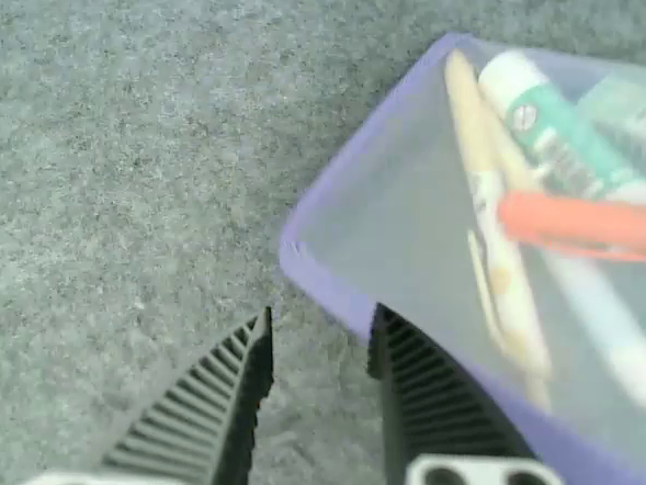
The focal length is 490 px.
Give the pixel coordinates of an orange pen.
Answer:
(585, 223)

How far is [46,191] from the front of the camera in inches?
8.29

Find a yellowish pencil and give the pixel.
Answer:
[491,225]

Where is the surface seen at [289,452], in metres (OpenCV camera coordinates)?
(-0.014, 0.086, 0.202)

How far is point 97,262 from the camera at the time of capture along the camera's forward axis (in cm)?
20.8

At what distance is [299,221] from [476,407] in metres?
0.132

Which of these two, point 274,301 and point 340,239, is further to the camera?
point 274,301

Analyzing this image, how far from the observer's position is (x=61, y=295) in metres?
0.206

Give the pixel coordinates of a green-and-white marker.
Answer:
(562, 132)

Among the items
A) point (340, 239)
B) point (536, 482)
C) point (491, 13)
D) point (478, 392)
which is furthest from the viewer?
point (491, 13)

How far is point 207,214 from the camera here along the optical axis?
0.694ft

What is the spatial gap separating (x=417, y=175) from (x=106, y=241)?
0.131 metres

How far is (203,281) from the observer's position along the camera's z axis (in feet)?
0.683

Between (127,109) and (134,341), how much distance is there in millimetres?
100

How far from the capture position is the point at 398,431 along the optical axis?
0.281 feet

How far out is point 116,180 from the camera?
0.212m

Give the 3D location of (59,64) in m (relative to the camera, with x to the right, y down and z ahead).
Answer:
(-0.116, -0.078, 0.217)

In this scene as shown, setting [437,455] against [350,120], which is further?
[350,120]

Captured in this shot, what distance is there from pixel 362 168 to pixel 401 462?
0.138 m

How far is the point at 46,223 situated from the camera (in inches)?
8.23
